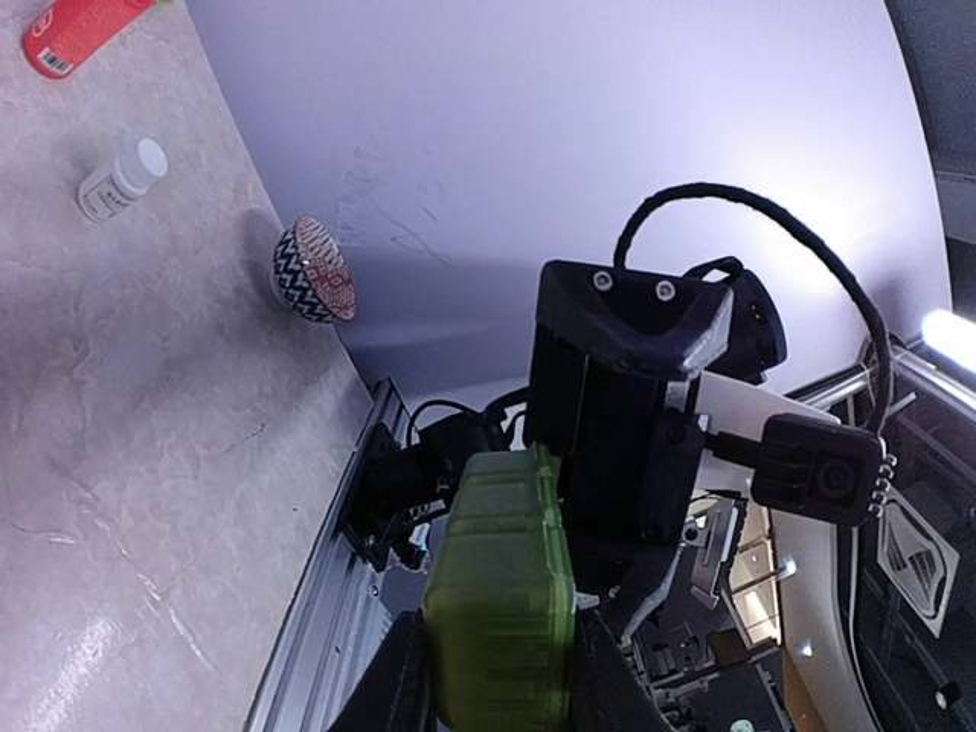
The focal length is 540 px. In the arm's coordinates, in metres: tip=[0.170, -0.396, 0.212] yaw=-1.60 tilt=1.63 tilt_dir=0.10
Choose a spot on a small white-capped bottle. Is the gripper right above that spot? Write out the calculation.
Small white-capped bottle: at (127, 176)
Going straight down, the gripper lands at: (15, 708)
Gap right in the picture ≈ -0.190 m, ignoring height (the point only appears right of the landing spot because of the viewpoint)
Gap up in the picture ≈ 0.211 m
Picture right, in the arm's axes = (cos(yaw), sin(yaw)) = (cos(-1.60), sin(-1.60)) = (-0.029, -1.000)
Picture up, in the arm's axes = (-sin(yaw), cos(yaw)) = (1.000, -0.029)
Move = gap right × picture right + gap up × picture up = -0.190 × (-0.029, -1.000) + 0.211 × (1.000, -0.029) = (0.217, 0.184) m
New position = tip + move = (0.170, -0.396) + (0.217, 0.184) = (0.387, -0.212) m
Length of the move = √(0.217² + 0.184²) = 0.285 m
Lined up (within 0.02 m)? 0.285 ≥ 0.02, so no
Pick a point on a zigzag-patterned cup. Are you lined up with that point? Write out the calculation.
Zigzag-patterned cup: at (310, 275)
Going straight down, the gripper lands at: (15, 708)
Gap right in the picture ≈ -0.081 m, ignoring height (the point only appears right of the landing spot because of the viewpoint)
Gap up in the picture ≈ 0.399 m
Picture right, in the arm's axes = (cos(yaw), sin(yaw)) = (cos(-1.60), sin(-1.60)) = (-0.029, -1.000)
Picture up, in the arm's axes = (-sin(yaw), cos(yaw)) = (1.000, -0.029)
Move = gap right × picture right + gap up × picture up = -0.081 × (-0.029, -1.000) + 0.399 × (1.000, -0.029) = (0.401, 0.069) m
New position = tip + move = (0.170, -0.396) + (0.401, 0.069) = (0.571, -0.327) m
Length of the move = √(0.401² + 0.069²) = 0.407 m
Lined up (within 0.02 m)? 0.407 ≥ 0.02, so no
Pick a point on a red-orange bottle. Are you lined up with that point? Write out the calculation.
Red-orange bottle: at (80, 29)
Going straight down, the gripper lands at: (15, 708)
Gap right in the picture ≈ -0.305 m, ignoring height (the point only appears right of the landing spot because of the viewpoint)
Gap up in the picture ≈ 0.207 m
Picture right, in the arm's axes = (cos(yaw), sin(yaw)) = (cos(-1.60), sin(-1.60)) = (-0.029, -1.000)
Picture up, in the arm's axes = (-sin(yaw), cos(yaw)) = (1.000, -0.029)
Move = gap right × picture right + gap up × picture up = -0.305 × (-0.029, -1.000) + 0.207 × (1.000, -0.029) = (0.216, 0.299) m
New position = tip + move = (0.170, -0.396) + (0.216, 0.299) = (0.386, -0.097) m
Length of the move = √(0.216² + 0.299²) = 0.369 m
Lined up (within 0.02 m)? 0.369 ≥ 0.02, so no
